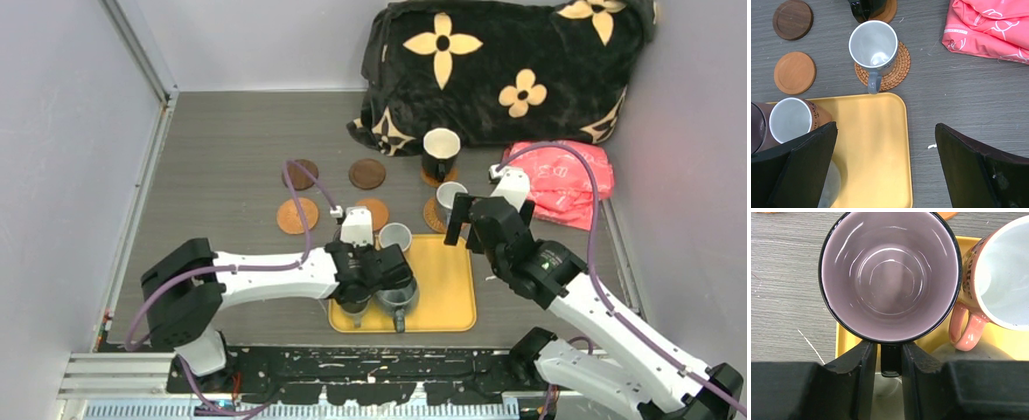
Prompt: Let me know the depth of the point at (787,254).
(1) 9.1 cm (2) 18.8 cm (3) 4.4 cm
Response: (2) 18.8 cm

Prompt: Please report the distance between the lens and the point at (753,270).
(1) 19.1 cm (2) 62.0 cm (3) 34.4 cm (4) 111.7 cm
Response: (1) 19.1 cm

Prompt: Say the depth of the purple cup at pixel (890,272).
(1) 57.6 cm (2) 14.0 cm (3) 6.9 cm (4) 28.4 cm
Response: (2) 14.0 cm

